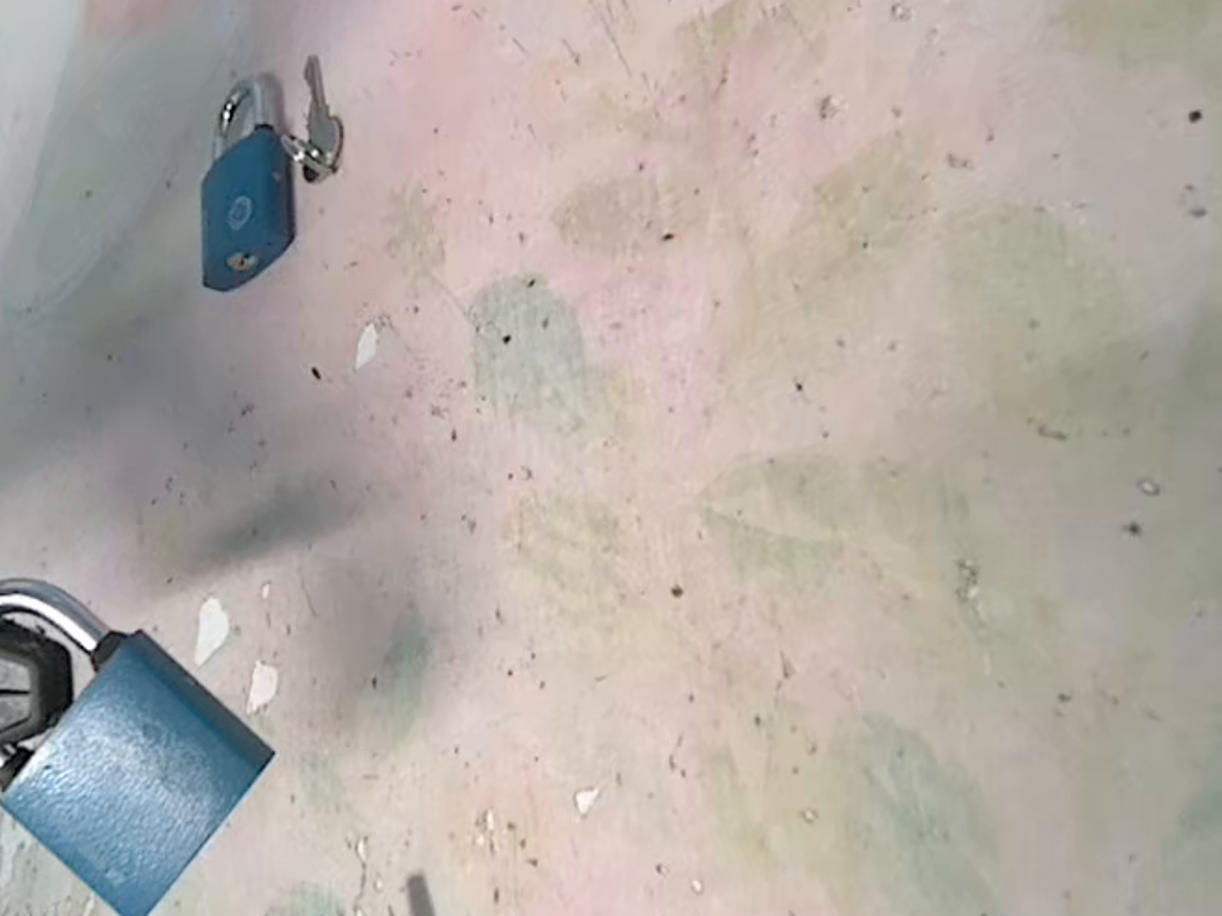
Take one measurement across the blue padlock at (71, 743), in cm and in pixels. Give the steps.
Real span ≈ 4.0 cm
Edges: (10, 811), (159, 648)
Apparent span = sqrt((159 - 10)^2 + (811 - 648)^2) = 221 px
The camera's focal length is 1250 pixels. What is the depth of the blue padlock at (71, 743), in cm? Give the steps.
Depth = focal length * real span / apparent span = 1250 * 4.0 / 221 = 22.6 cm
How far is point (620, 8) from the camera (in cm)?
28.8
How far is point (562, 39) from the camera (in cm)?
30.2
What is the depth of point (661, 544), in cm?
25.3
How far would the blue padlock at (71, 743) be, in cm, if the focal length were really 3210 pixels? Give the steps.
Depth = focal length * real span / apparent span = 3210 * 4.0 / 221 = 58.1 cm
